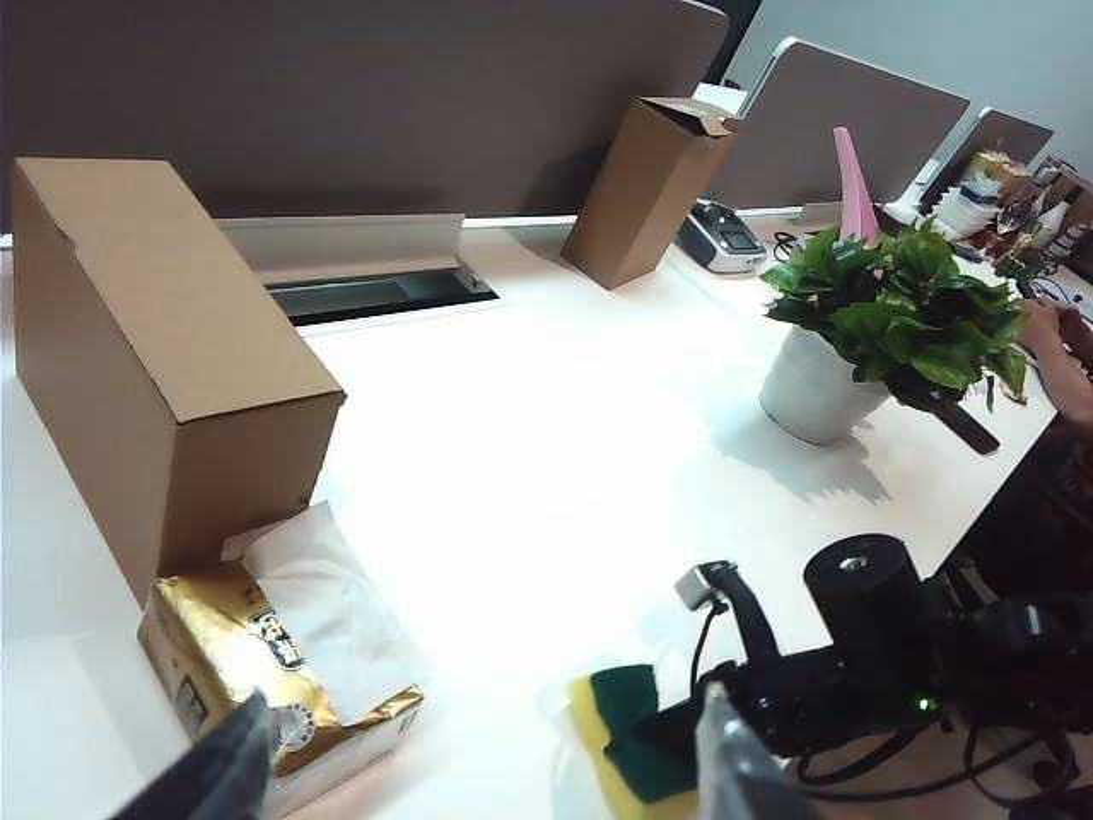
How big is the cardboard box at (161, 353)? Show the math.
True size ≈ 25.7 cm
Edge pixels: (54, 159), (257, 527)
Size in the image = √((257 - 54)² + (527 - 159)²) = 420 px
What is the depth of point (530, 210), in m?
1.108
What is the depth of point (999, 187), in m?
2.449
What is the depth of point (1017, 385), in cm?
90.4
